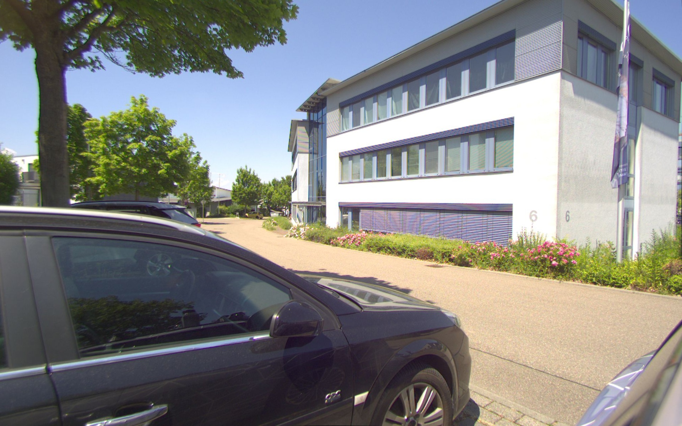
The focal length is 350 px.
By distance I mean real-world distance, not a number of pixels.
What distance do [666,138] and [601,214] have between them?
8099 millimetres

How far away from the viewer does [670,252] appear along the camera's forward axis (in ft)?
28.6

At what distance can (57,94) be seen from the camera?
4.27 m

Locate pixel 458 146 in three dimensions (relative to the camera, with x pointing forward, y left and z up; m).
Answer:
(16.86, -5.83, 2.87)

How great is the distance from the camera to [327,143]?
24878mm

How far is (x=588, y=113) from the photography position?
516 inches

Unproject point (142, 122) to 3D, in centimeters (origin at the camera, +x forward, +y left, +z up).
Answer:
(2228, 1225, 525)

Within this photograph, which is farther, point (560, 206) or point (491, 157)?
point (491, 157)

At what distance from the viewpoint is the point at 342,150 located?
23.3 metres

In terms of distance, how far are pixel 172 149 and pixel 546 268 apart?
2202 cm

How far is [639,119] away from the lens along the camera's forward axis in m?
16.2

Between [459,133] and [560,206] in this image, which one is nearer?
[560,206]

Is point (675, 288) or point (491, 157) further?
point (491, 157)

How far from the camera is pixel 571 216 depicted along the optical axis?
12.5 m

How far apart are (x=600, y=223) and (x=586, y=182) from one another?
200 cm

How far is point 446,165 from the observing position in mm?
16340

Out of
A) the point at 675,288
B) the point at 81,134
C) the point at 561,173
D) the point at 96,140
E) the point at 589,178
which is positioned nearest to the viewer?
the point at 675,288

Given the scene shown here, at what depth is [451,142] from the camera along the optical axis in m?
16.5

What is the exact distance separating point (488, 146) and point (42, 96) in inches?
561

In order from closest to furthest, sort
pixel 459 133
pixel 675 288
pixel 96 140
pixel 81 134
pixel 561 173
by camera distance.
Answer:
pixel 675 288, pixel 561 173, pixel 459 133, pixel 96 140, pixel 81 134

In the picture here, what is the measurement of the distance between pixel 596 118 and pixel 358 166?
12.3m

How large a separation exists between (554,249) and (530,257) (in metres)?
0.69

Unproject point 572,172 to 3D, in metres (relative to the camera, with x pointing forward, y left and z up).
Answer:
(12.56, -8.42, 1.26)
